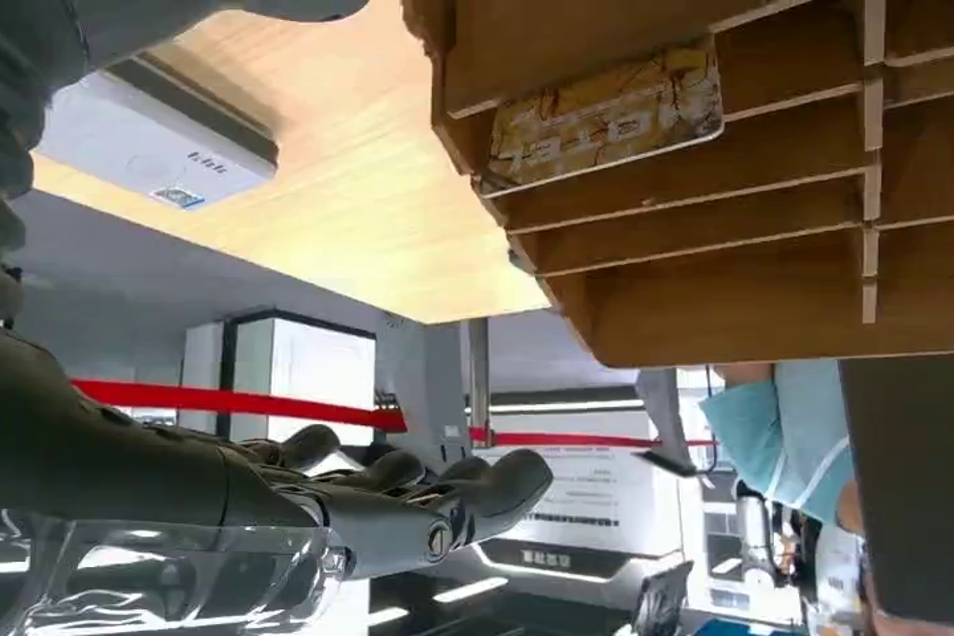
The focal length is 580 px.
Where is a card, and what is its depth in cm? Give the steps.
Pixel: (608, 119)
Edges: (491, 147), (719, 86)
Span in pixels = √((719 − 491)² + (147 − 86)²) = 236 px
True span ≈ 5.3 cm
Distance from the camera = focal length × true span / span in pixels = 580 × 5.3 / 236 = 13.0 cm
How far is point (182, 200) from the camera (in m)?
0.345
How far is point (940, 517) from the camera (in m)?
0.232
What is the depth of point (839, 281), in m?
0.206
